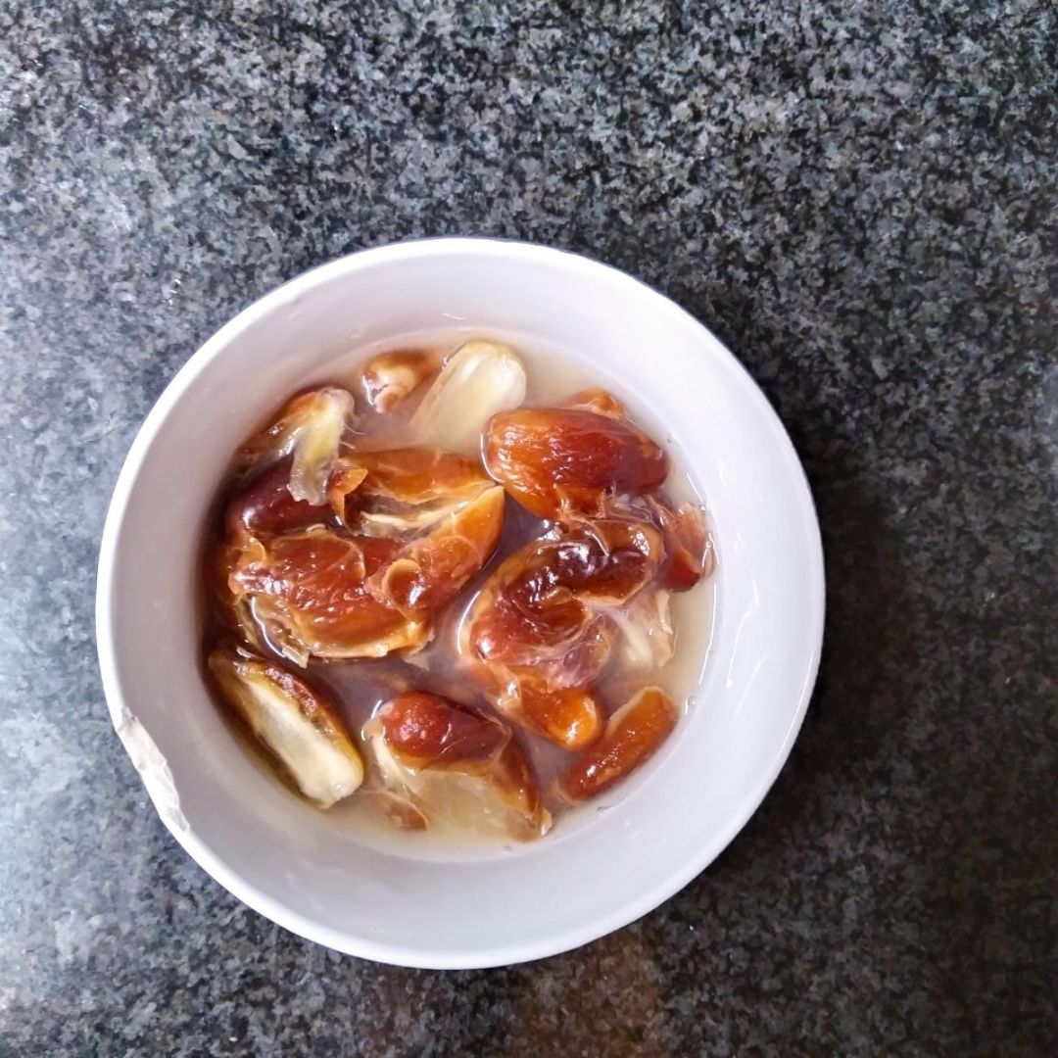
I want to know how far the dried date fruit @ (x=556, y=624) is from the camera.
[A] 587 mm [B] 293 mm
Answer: [B] 293 mm
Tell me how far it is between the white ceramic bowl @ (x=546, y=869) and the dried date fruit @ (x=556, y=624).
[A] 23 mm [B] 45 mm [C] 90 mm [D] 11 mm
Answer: [B] 45 mm
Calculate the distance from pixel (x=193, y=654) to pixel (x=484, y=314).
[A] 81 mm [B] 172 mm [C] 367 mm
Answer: [A] 81 mm
